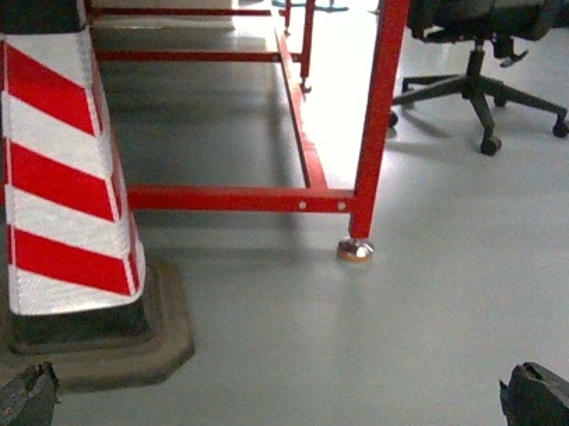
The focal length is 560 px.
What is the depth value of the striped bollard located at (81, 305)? 0.889 metres
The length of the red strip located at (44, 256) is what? 0.176 metres
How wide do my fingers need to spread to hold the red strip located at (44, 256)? 0.056 metres
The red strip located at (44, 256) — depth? 0.848 metres
